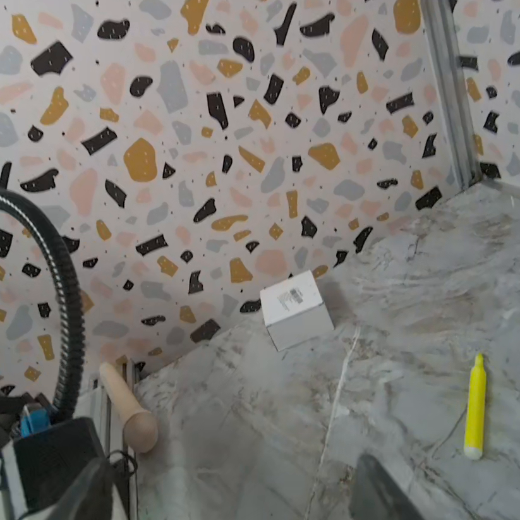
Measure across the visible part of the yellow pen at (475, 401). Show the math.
True size ≈ 11.4 cm
Endpoints: (473, 459), (478, 354)
Apparent size = √((478 − 473)² + (459 − 354)²) = 105 px
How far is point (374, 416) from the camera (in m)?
0.49
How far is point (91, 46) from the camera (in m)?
0.63
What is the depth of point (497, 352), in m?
0.49
